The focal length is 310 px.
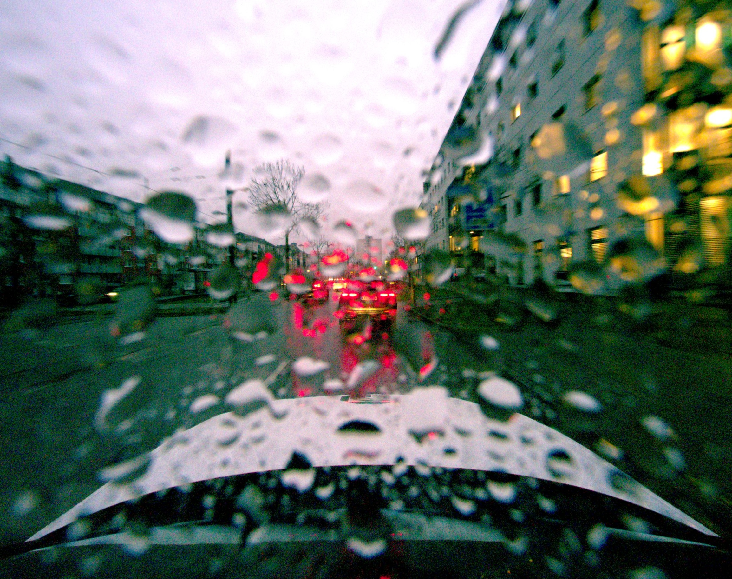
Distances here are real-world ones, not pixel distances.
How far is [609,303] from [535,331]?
230 inches

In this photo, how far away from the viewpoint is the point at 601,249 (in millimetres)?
15142

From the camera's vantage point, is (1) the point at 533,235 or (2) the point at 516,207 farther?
(2) the point at 516,207

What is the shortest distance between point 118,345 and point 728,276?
20895 mm

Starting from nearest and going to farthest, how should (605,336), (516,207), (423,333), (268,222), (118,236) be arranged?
(605,336)
(423,333)
(516,207)
(268,222)
(118,236)

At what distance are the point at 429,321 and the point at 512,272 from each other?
651 inches

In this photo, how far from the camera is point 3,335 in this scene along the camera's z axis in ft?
29.5

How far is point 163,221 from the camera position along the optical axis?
198 feet

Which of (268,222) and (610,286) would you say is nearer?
(610,286)

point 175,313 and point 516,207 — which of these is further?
point 516,207

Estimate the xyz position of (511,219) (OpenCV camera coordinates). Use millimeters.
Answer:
(11306, -5375, 23947)

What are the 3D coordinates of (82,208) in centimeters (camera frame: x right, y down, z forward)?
(-4195, -1185, 4436)

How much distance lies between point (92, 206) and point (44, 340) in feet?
169

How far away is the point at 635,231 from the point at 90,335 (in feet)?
63.1

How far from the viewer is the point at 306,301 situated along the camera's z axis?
19.2 m

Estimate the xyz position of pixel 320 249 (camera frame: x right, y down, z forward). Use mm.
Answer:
(-6005, -5251, 40362)

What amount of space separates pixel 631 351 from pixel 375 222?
5912 centimetres

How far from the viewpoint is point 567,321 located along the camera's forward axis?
8.48 metres

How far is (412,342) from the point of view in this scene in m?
8.88

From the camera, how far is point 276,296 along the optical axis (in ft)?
71.3

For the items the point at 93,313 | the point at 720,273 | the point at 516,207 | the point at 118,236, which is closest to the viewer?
the point at 720,273

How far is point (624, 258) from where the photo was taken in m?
13.0

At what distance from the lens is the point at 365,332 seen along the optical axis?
8.99 meters
